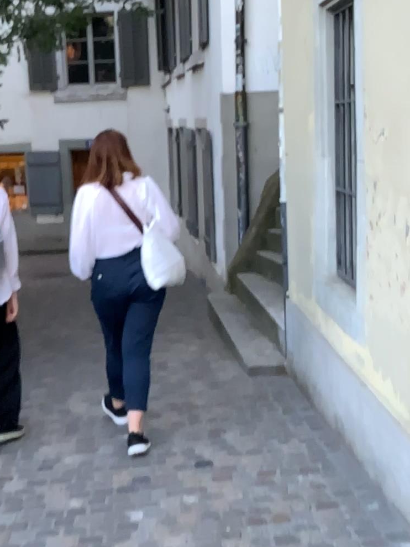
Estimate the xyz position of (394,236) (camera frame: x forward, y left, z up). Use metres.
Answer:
(3.51, -0.74, 0.15)

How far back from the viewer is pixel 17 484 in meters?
4.25

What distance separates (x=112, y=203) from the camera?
4.52 metres

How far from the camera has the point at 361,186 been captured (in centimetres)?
396

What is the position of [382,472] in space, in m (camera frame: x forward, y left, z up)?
(3.80, -0.75, -0.84)

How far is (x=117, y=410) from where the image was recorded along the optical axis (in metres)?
4.87

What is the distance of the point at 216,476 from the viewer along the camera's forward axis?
418 cm

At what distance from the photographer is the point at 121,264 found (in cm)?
454

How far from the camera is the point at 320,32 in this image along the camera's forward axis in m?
4.74

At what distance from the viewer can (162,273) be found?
453 centimetres

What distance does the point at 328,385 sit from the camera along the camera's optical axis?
485cm

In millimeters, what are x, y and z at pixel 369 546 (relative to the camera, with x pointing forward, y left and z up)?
(3302, -601, -1000)
